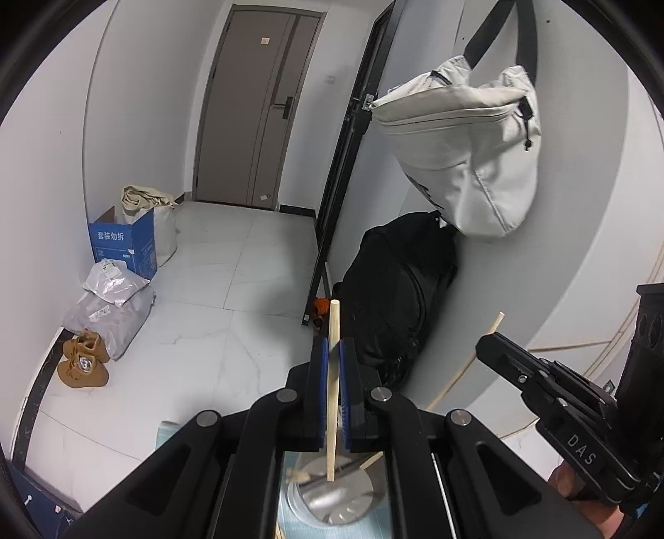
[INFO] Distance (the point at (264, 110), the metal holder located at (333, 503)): 237 cm
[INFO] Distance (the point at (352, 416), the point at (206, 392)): 90 cm
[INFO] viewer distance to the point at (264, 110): 175 cm
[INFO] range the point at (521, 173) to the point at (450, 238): 19 cm
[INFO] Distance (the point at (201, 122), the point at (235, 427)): 243 cm
